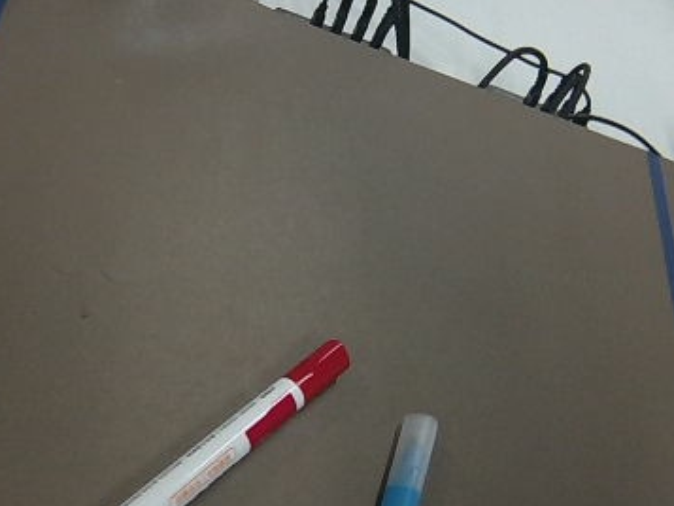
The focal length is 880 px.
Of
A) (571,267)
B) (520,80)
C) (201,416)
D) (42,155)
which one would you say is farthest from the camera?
(520,80)

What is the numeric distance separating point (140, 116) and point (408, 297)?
0.155 meters

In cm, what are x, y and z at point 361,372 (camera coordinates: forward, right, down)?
(39.5, 1.1, 5.4)

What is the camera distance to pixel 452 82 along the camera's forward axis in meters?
0.524

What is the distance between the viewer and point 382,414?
38.8 centimetres

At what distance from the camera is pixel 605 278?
19.50 inches

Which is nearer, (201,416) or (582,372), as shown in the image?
(201,416)

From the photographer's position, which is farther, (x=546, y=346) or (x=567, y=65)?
(x=567, y=65)

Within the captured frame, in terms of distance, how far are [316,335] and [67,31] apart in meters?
0.189

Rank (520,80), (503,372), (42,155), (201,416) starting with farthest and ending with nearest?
(520,80), (503,372), (42,155), (201,416)

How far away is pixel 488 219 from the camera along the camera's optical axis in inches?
18.82

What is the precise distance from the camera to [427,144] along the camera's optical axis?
1.598 feet

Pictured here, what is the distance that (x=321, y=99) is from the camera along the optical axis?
46.9 centimetres

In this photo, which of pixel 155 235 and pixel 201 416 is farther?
pixel 155 235

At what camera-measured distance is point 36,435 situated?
1.049 ft

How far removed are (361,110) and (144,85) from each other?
0.121m

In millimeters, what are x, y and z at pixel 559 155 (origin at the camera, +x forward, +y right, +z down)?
(533, 134, -59)

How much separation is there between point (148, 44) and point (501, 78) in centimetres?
36.5

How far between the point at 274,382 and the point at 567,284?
193 millimetres

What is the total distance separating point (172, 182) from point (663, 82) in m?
0.586

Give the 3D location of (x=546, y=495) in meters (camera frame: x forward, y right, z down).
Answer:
(0.405, 0.096, 0.111)

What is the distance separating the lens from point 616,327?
1.576 feet

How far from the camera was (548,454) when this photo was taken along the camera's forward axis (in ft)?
1.368
